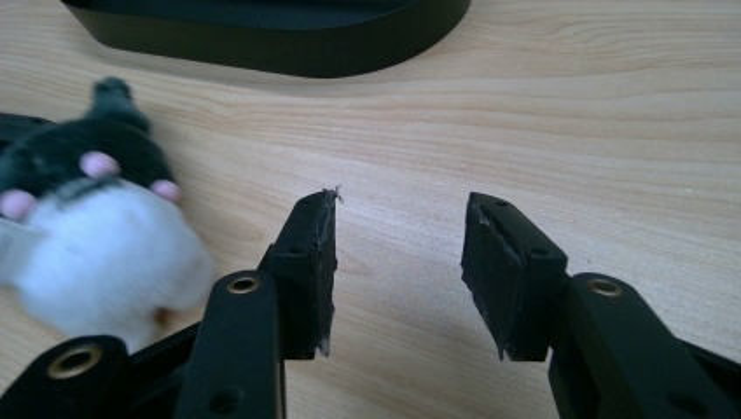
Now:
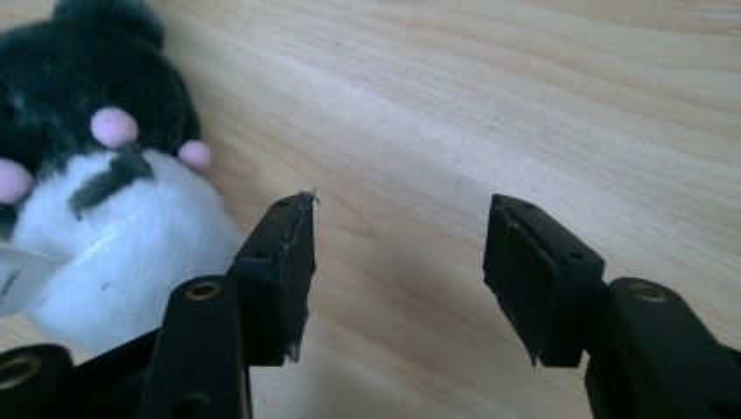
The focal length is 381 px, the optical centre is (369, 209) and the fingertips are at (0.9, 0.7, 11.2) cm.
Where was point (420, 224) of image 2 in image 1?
[408, 257]
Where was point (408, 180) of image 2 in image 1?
[392, 222]
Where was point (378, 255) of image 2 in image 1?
[372, 290]
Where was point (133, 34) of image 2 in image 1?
[126, 123]
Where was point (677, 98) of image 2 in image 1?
[625, 119]
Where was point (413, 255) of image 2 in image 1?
[404, 286]
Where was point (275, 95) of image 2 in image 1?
[275, 174]
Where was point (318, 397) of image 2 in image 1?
out of view
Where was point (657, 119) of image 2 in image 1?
[613, 138]
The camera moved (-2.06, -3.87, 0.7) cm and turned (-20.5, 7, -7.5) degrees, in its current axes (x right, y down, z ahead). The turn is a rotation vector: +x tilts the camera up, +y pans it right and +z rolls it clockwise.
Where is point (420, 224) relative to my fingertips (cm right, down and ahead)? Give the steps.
In image 1: (408, 257)
Lens distortion: small
Without the rotation = (408, 257) rotated by (20.5, -7, 7.5) degrees = (364, 121)
Parallax in y = 121 − 224 = -103 px
Pixels from centre = 121 − 209 = -88 px
Depth = (focal length × move down − pixels from centre × move ahead) / parallax = (381 × (-3.87) − (-88) × 0.7) / (-103) = (-1474.47 − (-61.6)) / (-103) = -1412.87 / (-103) = 13.7 cm
Right of the camera = (x − centre x) × depth / focal length = (420 − 369) × 13.7 / 381 = 1.8 cm
Down from the camera = (y − centre y) × depth / focal length = (224 − 209) × 13.7 / 381 = 0.5 cm
From the fingertips = (right, down, depth) − fingertips = (1.8, 0.5, 13.7) − (0.9, 0.7, 11.2) = (0.9, -0.2, 2.5) cm
Would closing now pinch that exact spot? no
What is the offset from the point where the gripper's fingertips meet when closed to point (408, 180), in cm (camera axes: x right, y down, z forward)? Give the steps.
In image 1: (392, 222)
Lens distortion: small
Without the rotation = (392, 222) rotated by (20.5, -7, 7.5) degrees = (352, 81)
Parallax in y = 81 − 180 = -99 px
Pixels from centre = 81 − 209 = -128 px
Depth = (focal length × move down − pixels from centre × move ahead) / parallax = (381 × (-3.87) − (-128) × 0.7) / (-99) = (-1474.47 − (-89.6)) / (-99) = -1384.87 / (-99) = 14.0 cm
Right of the camera = (x − centre x) × depth / focal length = (408 − 369) × 14.0 / 381 = 1.4 cm
Down from the camera = (y − centre y) × depth / focal length = (180 − 209) × 14.0 / 381 = -1.1 cm
From the fingertips = (right, down, depth) − fingertips = (1.4, -1.1, 14.0) − (0.9, 0.7, 11.2) = (0.5, -1.8, 2.8) cm
Would closing now pinch that exact spot? no
